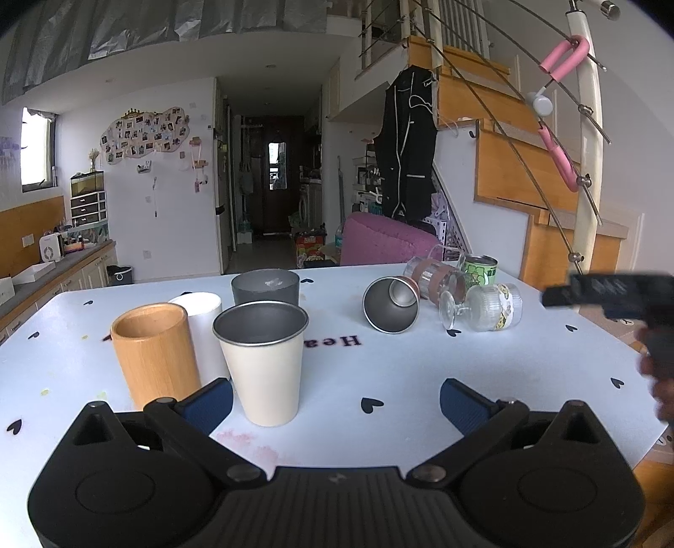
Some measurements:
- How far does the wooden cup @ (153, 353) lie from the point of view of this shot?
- 20.3 cm
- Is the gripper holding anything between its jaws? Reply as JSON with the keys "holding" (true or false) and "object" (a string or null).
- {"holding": false, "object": null}
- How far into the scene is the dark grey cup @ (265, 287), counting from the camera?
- 33.2 cm
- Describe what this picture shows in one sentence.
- An open black gripper with blue pads faces a white table with upright cups on the left and a metal cup and clear containers lying on their sides on the right, in a home with a wooden staircase behind.
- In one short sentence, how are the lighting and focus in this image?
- The room is lit well enough to see clearly and most of the scene is in focus, though the hand and dark object at the right edge are blurry.
